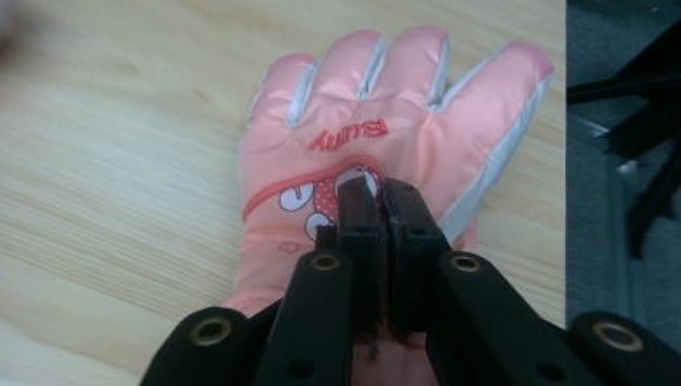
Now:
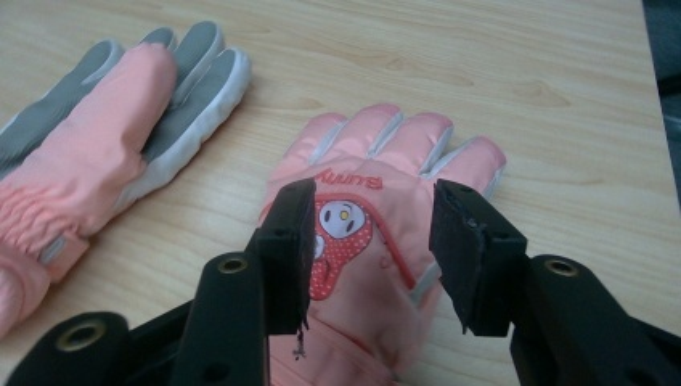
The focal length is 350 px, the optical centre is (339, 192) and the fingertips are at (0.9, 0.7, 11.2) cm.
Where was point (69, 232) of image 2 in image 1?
out of view
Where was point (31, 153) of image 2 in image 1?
out of view
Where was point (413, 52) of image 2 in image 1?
[288, 11]
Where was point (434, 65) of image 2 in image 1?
[311, 31]
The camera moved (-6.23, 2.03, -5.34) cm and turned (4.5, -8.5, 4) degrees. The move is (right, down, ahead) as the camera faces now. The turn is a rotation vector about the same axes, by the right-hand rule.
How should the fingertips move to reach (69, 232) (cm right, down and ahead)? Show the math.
Match in image 1: out of view, so can't triangulate
Depth by eye ≈ 16.0 cm
Right of the camera ≈ -12.5 cm
Down from the camera ≈ 1.8 cm
From the fingertips = (right, down, depth) - fingertips = (-12.5, 1.8, 16.0) - (0.9, 0.7, 11.2) = (-13.4, 1.1, 4.8) cm
Between the fingers? no
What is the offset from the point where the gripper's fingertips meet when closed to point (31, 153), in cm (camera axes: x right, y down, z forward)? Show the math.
Match in image 1: out of view, so can't triangulate
Depth by eye ≈ 16.4 cm
Right of the camera ≈ -14.6 cm
Down from the camera ≈ -1.8 cm
From the fingertips = (right, down, depth) - fingertips = (-14.6, -1.8, 16.4) - (0.9, 0.7, 11.2) = (-15.5, -2.5, 5.2) cm
Between the fingers? no
